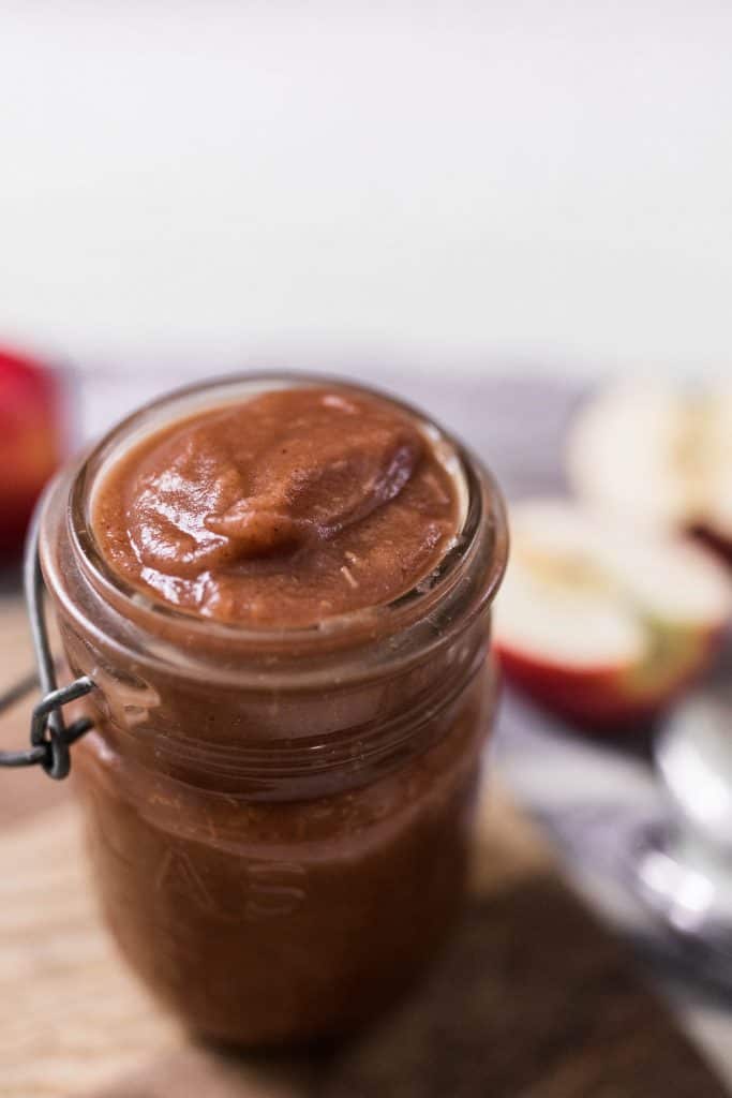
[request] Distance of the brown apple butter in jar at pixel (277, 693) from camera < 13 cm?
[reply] Nope.
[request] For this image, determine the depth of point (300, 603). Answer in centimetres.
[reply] 33.8 cm.
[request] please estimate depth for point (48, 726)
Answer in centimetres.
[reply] 35.4 cm.
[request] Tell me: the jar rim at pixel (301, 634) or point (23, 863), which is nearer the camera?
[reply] The jar rim at pixel (301, 634).
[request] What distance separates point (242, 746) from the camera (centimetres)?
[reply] 34.1 cm.
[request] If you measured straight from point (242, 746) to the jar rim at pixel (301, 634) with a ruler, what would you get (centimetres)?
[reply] 2.5 cm.
